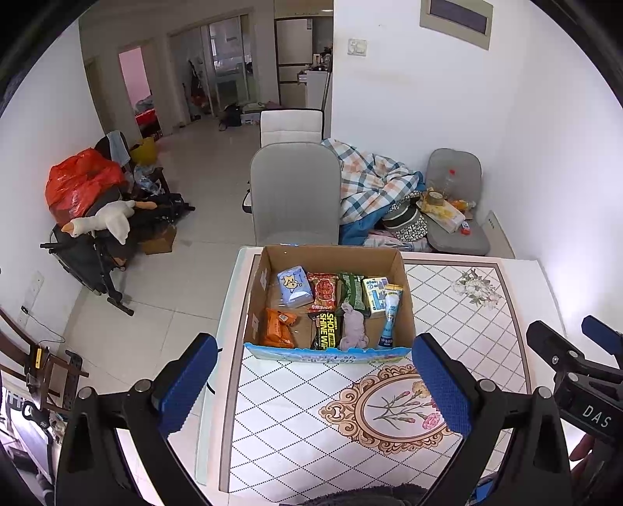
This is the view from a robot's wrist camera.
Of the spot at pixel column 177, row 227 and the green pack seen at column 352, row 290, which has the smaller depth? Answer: The green pack seen at column 352, row 290.
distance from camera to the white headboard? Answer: White headboard not found.
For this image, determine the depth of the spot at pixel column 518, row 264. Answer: Approximately 67.1 cm.
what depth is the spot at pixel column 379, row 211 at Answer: Approximately 110.6 cm.
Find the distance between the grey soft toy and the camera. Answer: Approximately 51.3 cm.
